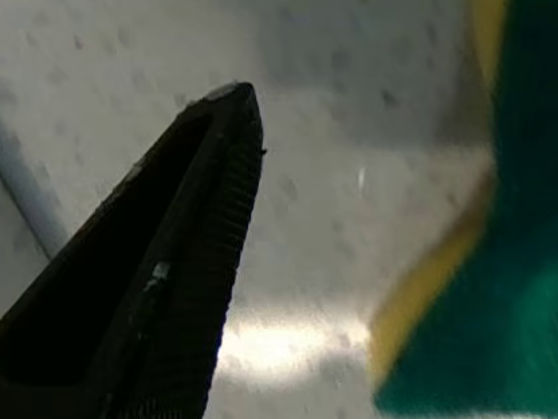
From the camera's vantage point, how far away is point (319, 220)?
0.179 meters

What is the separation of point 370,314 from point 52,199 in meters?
0.067

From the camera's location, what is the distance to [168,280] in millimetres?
98

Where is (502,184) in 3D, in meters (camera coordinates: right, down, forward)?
(0.038, -0.004, 0.147)

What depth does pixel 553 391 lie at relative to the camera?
0.161m

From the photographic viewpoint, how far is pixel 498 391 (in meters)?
0.164

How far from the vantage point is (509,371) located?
16.2 centimetres

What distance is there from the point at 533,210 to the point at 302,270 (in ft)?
0.184

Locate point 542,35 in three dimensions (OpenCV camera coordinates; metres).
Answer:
(0.042, -0.028, 0.135)

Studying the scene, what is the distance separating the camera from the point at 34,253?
187 millimetres

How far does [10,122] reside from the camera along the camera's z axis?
17.7cm

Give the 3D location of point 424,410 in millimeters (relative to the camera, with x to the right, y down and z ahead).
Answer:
(28, 39, 171)

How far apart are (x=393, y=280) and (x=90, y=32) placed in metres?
0.076

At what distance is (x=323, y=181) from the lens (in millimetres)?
174

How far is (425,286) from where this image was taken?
0.180m

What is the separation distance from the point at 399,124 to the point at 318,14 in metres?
0.025

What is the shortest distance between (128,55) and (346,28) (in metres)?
0.039
